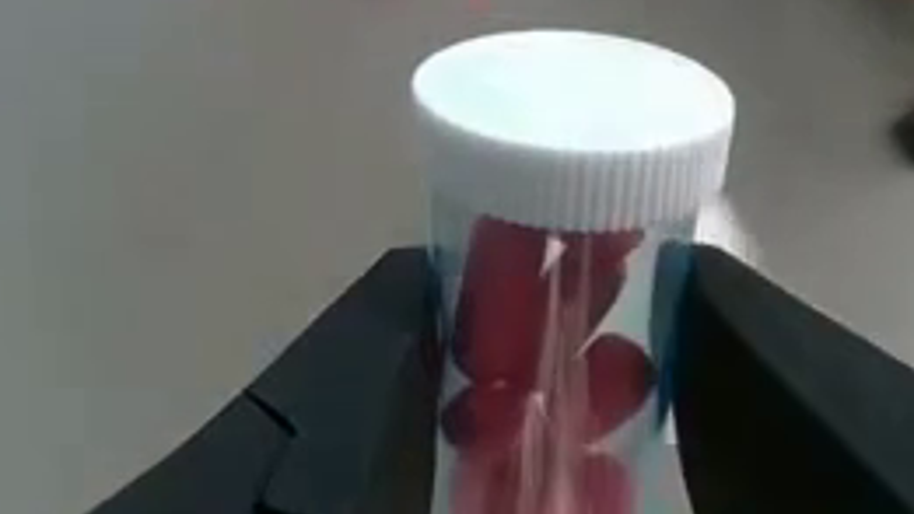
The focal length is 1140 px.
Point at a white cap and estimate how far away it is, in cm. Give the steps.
Location: (572, 120)
Edge pixels: (425, 131), (730, 131)
Size in pixels = 730 - 425 = 305 px
True size: about 2.5 cm
Distance = focal length * true size / size in pixels = 1140 * 2.5 / 305 = 9.3 cm
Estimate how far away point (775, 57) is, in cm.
25.4
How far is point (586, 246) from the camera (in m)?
0.092
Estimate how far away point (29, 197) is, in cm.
21.5
